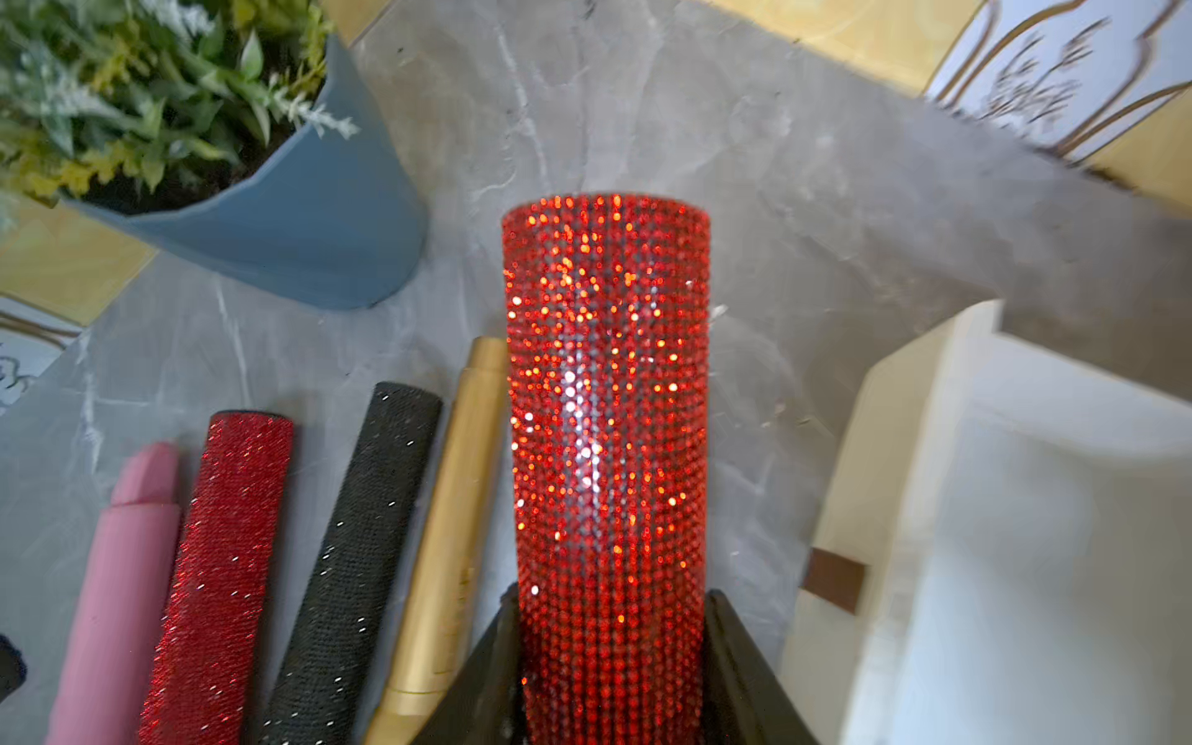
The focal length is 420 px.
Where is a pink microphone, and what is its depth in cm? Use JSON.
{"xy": [117, 567], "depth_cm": 21.7}
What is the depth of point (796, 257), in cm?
28.9
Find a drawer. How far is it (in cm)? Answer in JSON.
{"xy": [967, 516], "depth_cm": 24.1}
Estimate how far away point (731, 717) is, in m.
0.068
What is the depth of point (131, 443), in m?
0.273
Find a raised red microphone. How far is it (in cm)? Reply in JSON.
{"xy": [606, 419], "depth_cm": 6.9}
